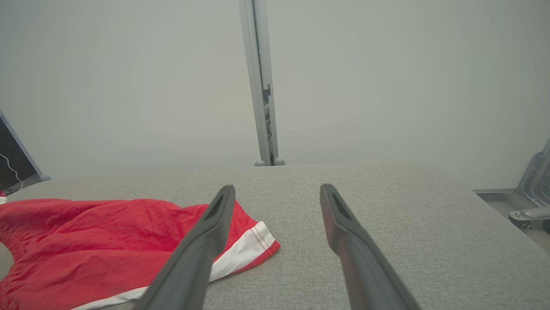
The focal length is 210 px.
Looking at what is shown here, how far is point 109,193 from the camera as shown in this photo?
42.7 cm

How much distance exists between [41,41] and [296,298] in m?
1.033

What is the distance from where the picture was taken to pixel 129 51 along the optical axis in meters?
0.643

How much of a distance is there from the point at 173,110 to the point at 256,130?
29.3 cm

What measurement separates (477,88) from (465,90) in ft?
0.112

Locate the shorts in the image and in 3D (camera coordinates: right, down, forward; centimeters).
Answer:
[85,232], at (-24.8, 7.8, 27.1)

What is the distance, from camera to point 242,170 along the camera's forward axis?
48.0cm

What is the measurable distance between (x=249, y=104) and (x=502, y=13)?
0.758 meters

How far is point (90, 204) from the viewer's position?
0.951 ft

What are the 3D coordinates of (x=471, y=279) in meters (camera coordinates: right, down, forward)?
(0.213, 0.115, 0.218)

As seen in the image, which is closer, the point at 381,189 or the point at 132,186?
the point at 381,189

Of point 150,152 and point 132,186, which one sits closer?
point 132,186

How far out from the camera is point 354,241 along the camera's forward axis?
73 mm

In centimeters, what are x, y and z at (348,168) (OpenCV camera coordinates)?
(15.9, -0.9, 45.3)

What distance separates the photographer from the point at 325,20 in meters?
0.581

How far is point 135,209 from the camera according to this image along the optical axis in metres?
0.286

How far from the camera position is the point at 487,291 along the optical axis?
0.205 m
